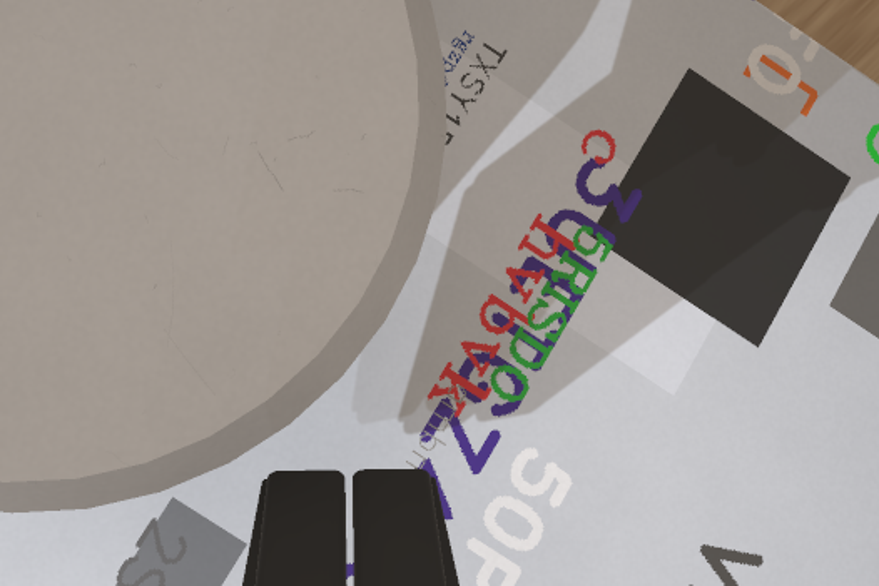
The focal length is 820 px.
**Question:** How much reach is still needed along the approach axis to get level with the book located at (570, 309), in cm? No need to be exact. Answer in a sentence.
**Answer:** The forward distance from the fingertips along the approach axis to the book located at (570, 309) is 4 centimetres.

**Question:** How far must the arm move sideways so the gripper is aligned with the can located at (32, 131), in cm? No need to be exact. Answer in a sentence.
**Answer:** To line the gripper up with the can located at (32, 131), it needs to move 3 centimetres to the left.

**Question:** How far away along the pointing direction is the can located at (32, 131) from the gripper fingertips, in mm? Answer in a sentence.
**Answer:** The forward distance from the fingertips along the approach axis to the can located at (32, 131) is 8 millimetres.

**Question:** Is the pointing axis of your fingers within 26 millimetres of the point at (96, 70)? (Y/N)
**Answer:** N.

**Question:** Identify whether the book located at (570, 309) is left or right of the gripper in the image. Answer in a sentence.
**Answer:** To reach the book located at (570, 309), the hand has to go right.

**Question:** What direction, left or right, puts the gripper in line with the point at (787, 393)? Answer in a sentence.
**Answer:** To center on the point at (787, 393), the arm must translate right.

